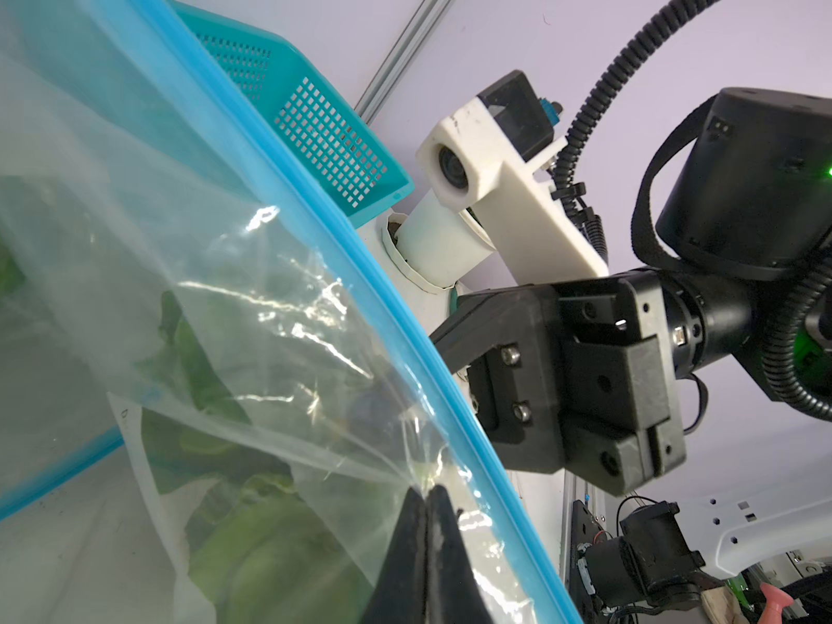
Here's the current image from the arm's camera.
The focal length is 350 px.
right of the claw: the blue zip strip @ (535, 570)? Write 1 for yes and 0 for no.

1

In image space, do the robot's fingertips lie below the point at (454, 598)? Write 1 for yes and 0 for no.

0

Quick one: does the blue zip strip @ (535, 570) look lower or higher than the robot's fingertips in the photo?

lower

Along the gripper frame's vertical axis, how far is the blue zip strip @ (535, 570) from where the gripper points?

down: 1.2cm

